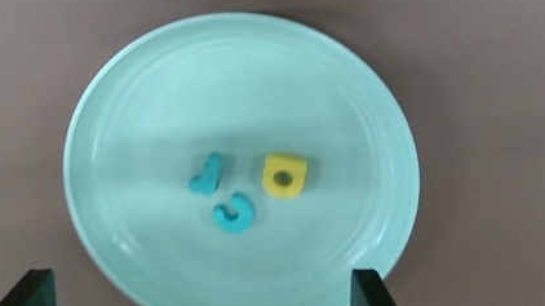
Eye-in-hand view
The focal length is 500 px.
To center the green plate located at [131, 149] on the gripper's axis, what sideways and vertical motion is required, in millimeters? No need to be exact. Use signs: + is left and down. 52, -16
I need the approach-axis distance from the fingertips to the green plate. I need it in millimeters. No need to be exact. 133
